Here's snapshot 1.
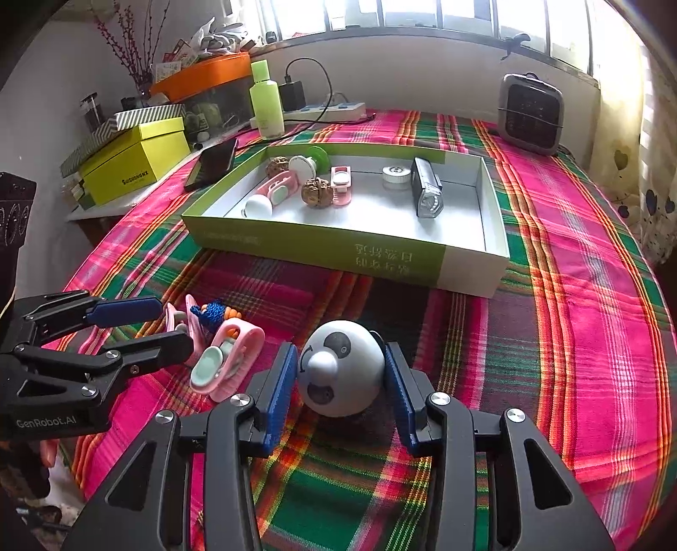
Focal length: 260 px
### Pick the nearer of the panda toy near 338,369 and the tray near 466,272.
panda toy

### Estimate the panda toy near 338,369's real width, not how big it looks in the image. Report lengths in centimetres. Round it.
4

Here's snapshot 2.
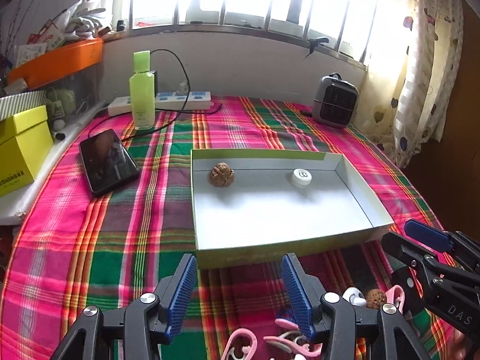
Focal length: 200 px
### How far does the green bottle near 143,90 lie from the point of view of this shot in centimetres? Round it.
29

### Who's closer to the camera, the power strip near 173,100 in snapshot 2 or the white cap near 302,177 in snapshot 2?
white cap

